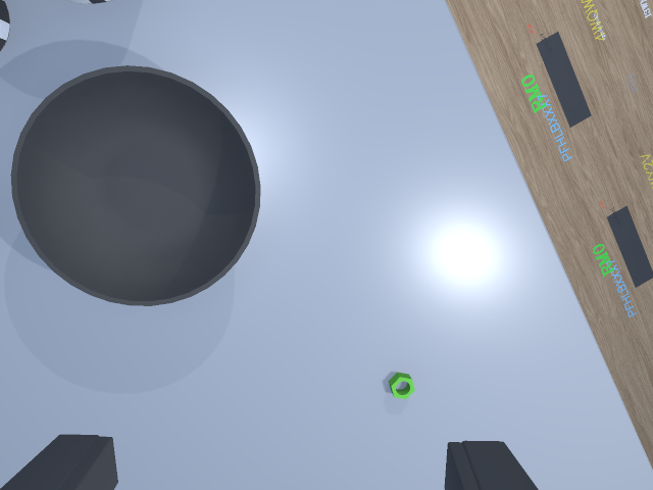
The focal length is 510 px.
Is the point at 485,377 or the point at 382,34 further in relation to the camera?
the point at 485,377

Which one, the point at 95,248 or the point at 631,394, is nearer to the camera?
the point at 95,248

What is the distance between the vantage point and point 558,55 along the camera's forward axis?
3.191 ft

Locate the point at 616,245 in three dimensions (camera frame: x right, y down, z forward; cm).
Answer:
(60.8, 0.1, 106.6)

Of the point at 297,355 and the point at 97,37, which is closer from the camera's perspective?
the point at 97,37

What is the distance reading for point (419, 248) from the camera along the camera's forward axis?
358 mm

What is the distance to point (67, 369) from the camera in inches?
13.45

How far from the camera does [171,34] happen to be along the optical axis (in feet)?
1.019

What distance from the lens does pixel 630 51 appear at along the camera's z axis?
98.9 centimetres

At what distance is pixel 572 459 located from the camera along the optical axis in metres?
0.409

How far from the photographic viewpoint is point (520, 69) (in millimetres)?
968

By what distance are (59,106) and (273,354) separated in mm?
205

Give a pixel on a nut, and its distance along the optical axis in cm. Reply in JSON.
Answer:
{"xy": [404, 391], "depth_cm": 37.3}

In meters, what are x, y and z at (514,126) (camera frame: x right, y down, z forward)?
(0.365, -0.231, 0.988)

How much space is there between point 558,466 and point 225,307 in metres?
0.295

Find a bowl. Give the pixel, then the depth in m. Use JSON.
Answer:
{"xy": [136, 186], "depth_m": 0.321}

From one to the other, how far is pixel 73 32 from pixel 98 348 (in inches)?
7.88

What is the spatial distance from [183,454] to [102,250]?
15.8cm

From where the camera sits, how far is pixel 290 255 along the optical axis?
1.137 ft
